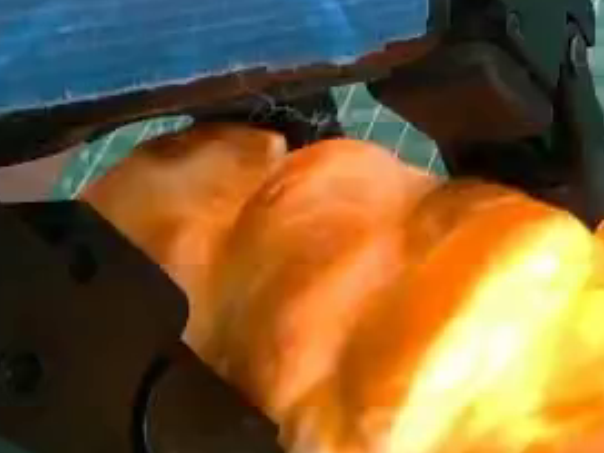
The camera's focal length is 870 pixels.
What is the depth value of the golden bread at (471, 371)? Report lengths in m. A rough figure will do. The golden bread at (471, 371) sits 0.11 m from the camera.
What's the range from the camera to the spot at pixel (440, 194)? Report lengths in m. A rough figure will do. The distance from the camera to the spot at pixel (440, 194) is 0.12 m.
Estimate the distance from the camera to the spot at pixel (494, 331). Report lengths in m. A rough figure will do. The z-distance from the camera to the spot at pixel (494, 331) is 0.11 m.
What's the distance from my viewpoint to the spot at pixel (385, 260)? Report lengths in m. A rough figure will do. In camera coordinates, the spot at pixel (385, 260) has a depth of 0.12 m.
